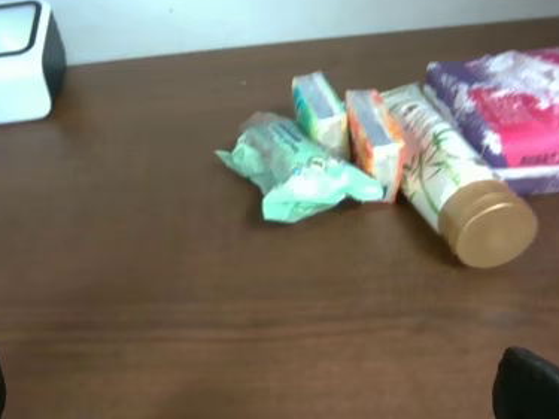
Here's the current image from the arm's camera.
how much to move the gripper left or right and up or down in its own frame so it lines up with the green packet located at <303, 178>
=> 38 mm to the right; 48 mm down
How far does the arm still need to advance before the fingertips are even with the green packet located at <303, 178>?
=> roughly 218 mm
